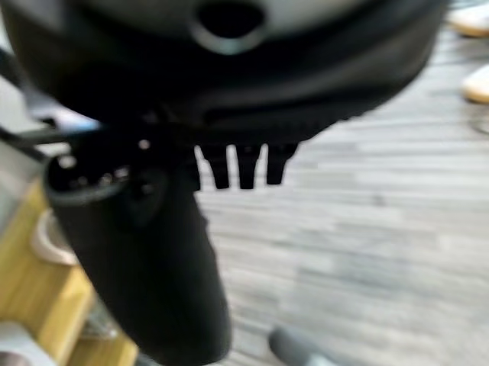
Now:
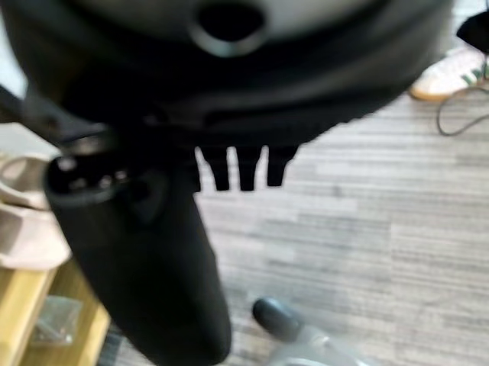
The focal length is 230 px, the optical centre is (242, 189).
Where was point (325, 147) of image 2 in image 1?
[365, 155]
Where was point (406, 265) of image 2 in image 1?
[461, 282]
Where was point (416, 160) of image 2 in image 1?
[469, 167]
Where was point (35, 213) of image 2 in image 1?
hidden
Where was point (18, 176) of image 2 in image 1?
hidden
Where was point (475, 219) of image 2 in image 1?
out of view
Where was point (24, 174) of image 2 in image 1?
hidden
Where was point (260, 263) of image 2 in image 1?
[295, 272]
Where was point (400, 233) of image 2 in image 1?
[453, 246]
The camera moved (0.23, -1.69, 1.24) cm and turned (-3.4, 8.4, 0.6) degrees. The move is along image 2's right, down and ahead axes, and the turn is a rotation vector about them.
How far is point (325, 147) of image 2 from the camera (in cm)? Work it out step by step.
Match in image 1: (365, 155)
Lens distortion: small
Corrected for the turn = (365, 155) rotated by (3.4, -8.4, -0.6) degrees = (325, 142)
Shift in y = 142 - 147 = -5 px, too small to triangulate
Depth by eye: about 68.5 cm
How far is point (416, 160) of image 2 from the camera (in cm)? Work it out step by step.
Match in image 1: (469, 167)
Lens distortion: small
Corrected for the turn = (469, 167) rotated by (3.4, -8.4, -0.6) degrees = (411, 155)
Shift in x = 411 - 416 = -5 px, too small to triangulate
Depth by eye: about 60.6 cm
